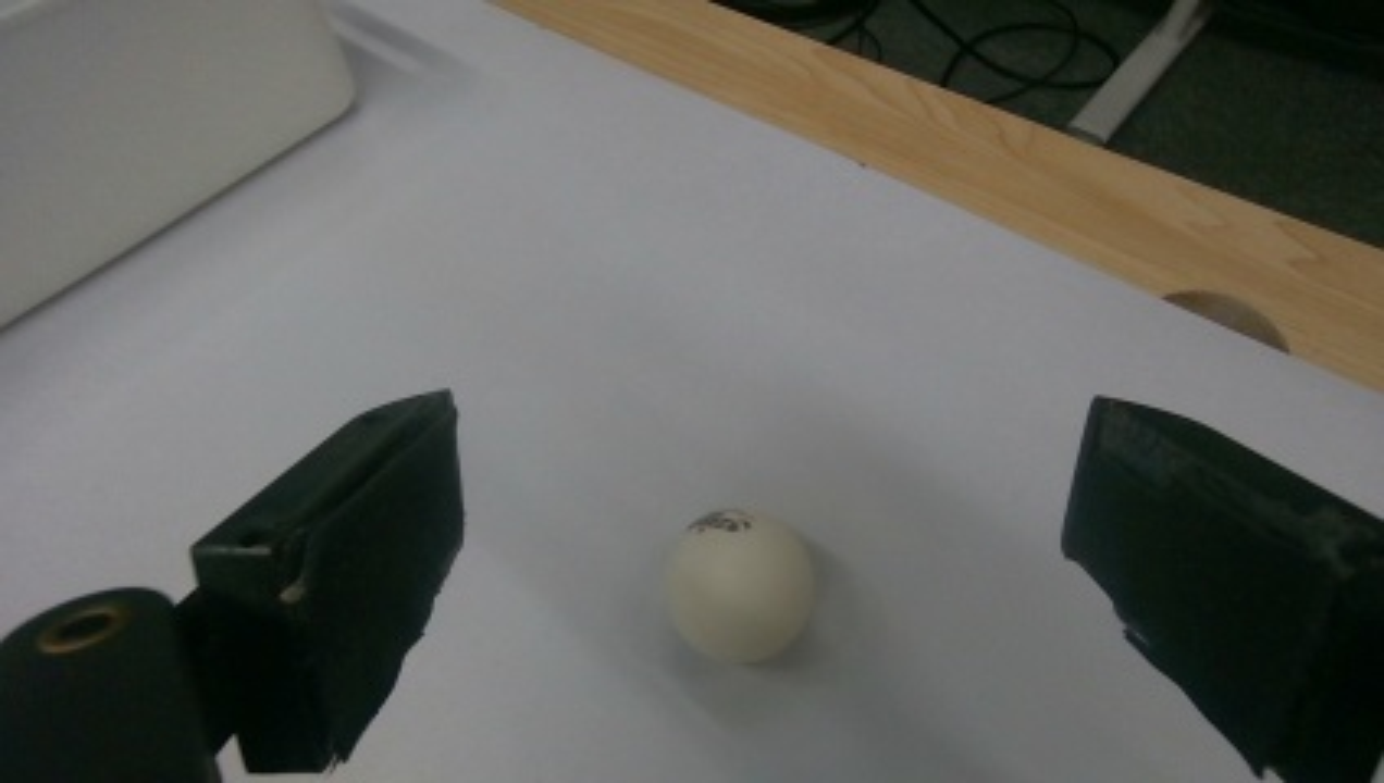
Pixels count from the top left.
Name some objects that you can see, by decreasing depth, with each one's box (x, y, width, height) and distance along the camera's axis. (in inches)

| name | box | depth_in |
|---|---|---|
| black cable | [907, 0, 213, 104] | 55.8 |
| white ping pong ball | [666, 509, 150, 153] | 6.9 |

